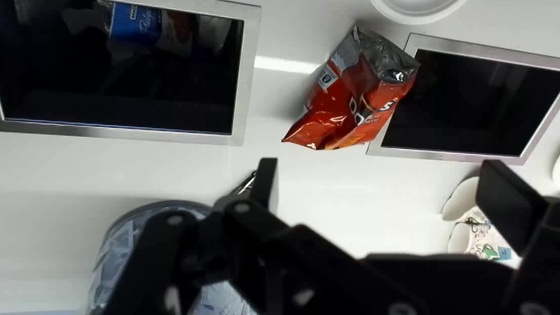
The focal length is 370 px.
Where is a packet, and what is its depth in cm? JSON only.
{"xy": [368, 72], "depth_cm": 39.3}
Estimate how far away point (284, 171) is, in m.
0.546
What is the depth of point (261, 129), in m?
0.498
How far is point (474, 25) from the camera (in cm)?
46.9
